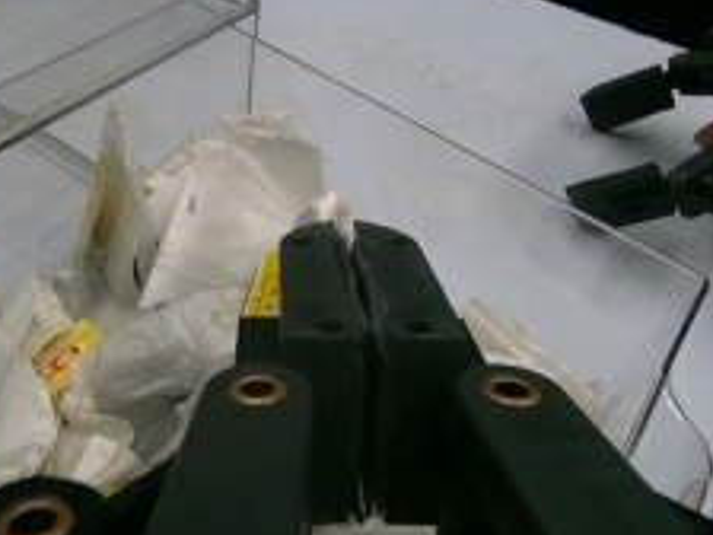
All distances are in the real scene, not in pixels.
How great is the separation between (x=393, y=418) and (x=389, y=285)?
0.020 m

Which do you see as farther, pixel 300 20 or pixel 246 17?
pixel 300 20

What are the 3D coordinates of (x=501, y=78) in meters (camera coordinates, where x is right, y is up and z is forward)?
(0.082, 0.110, 0.407)

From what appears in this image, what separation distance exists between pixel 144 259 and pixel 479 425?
0.139m

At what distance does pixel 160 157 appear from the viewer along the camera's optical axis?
0.642 ft

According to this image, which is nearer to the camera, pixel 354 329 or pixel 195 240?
pixel 354 329

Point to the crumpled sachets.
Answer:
(77, 351)

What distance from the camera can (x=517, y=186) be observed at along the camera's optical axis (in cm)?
18.1

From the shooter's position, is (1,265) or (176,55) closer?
(176,55)

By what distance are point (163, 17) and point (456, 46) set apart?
0.880 feet

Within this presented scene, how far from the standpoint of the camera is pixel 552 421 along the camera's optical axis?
2.77 inches

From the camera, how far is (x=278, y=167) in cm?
20.8

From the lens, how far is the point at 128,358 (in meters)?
0.159

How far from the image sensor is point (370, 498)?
86mm

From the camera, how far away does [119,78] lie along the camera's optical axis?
164mm

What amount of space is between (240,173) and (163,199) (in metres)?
0.025

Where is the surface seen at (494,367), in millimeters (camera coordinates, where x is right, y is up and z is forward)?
(15, -11, 79)

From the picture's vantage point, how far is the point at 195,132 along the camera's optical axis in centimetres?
20.4
